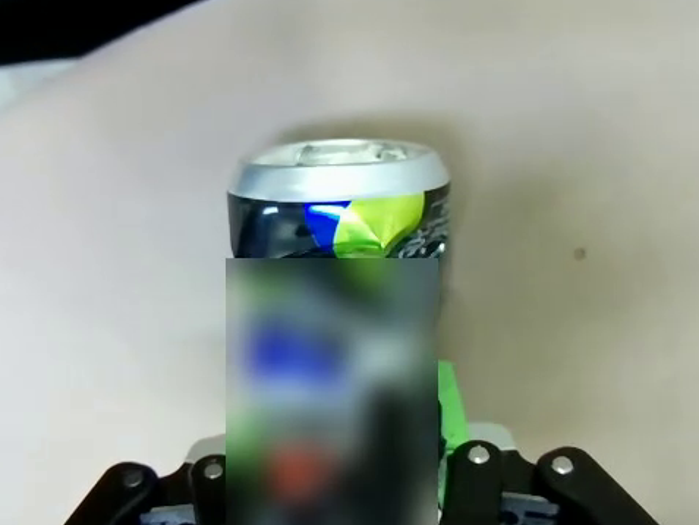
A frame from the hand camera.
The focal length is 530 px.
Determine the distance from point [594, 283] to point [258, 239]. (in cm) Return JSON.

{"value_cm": 9.2}

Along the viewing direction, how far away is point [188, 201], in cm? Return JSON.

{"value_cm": 15.4}

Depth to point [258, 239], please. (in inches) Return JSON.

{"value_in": 4.0}

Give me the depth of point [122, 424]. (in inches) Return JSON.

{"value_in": 7.3}

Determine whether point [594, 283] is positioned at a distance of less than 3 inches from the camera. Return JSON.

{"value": false}

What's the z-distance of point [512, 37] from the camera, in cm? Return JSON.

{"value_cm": 12.4}

